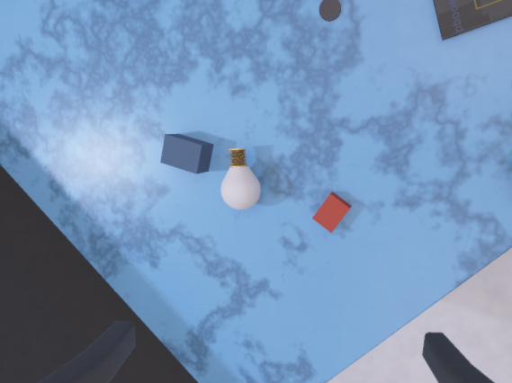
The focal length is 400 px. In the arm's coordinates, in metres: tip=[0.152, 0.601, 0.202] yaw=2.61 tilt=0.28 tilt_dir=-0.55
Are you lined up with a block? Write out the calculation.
Block: pixel (331, 211)
Going straight down, the gripper lands at: (361, 204)
Offset right in the image ≈ -0.025 m
Offset up in the image ≈ -0.007 m
Image right, in the arm's axes = (cos(yaw), sin(yaw)) = (cos(2.61), sin(2.61)) = (-0.862, 0.507)
Image up, in the arm's axes = (-sin(yaw), cos(yaw)) = (-0.507, -0.862)
Move = offset right × image right + offset up × image up = -0.025 × (-0.862, 0.507) + (-0.007) × (-0.507, -0.862) = (0.025, -0.007) m
New position = tip + move = (0.152, 0.601) + (0.025, -0.007) = (0.177, 0.594) m
Length of the move = √(0.025² + (-0.007)²) = 0.026 m
Lined up (within 0.02 m)? 0.026 ≥ 0.02, so no
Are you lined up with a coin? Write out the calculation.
Coin: pixel (329, 10)
Going straight down, the gripper lands at: (361, 204)
Offset right in the image ≈ -0.039 m
Offset up in the image ≈ 0.165 m
Image right, in the arm's axes = (cos(yaw), sin(yaw)) = (cos(2.61), sin(2.61)) = (-0.862, 0.507)
Image up, in the arm's axes = (-sin(yaw), cos(yaw)) = (-0.507, -0.862)
Move = offset right × image right + offset up × image up = -0.039 × (-0.862, 0.507) + 0.165 × (-0.507, -0.862) = (-0.050, -0.162) m
New position = tip + move = (0.152, 0.601) + (-0.050, -0.162) = (0.102, 0.439) m
Length of the move = √((-0.050)² + (-0.162)²) = 0.170 m
Lined up (within 0.02 m)? 0.170 ≥ 0.02, so no
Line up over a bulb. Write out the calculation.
Bulb: pixel (240, 182)
Going straight down, the gripper lands at: (361, 204)
Offset right in the image ≈ -0.106 m
Offset up in the image ≈ 0.017 m
Image right, in the arm's axes = (cos(yaw), sin(yaw)) = (cos(2.61), sin(2.61)) = (-0.862, 0.507)
Image up, in the arm's axes = (-sin(yaw), cos(yaw)) = (-0.507, -0.862)
Move = offset right × image right + offset up × image up = -0.106 × (-0.862, 0.507) + 0.017 × (-0.507, -0.862) = (0.083, -0.068) m
New position = tip + move = (0.152, 0.601) + (0.083, -0.068) = (0.235, 0.533) m
Length of the move = √(0.083² + (-0.068)²) = 0.107 m
Lined up before the move (within 0.02 m)? 0.107 ≥ 0.02, so no
